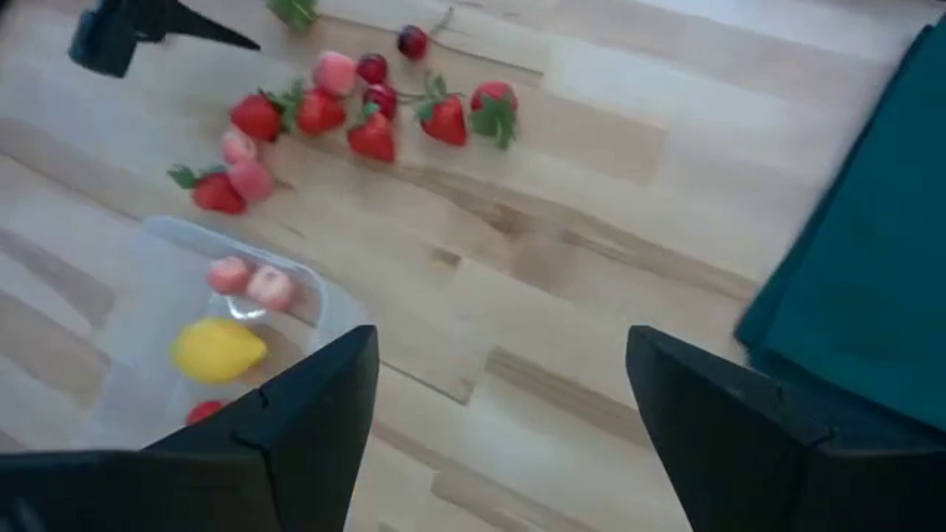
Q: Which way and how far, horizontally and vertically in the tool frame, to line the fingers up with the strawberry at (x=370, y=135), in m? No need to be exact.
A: To center the strawberry at (x=370, y=135) on the tool axis, the gripper moves 0.08 m to the left and 0.02 m up.
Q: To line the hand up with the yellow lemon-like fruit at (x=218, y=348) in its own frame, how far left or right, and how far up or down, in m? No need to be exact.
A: You'd move 0.18 m to the left and 0.11 m down.
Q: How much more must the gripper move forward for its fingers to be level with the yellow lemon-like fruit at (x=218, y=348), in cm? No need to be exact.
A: It's 18 cm.
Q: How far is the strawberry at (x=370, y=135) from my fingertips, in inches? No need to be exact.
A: 10 in.
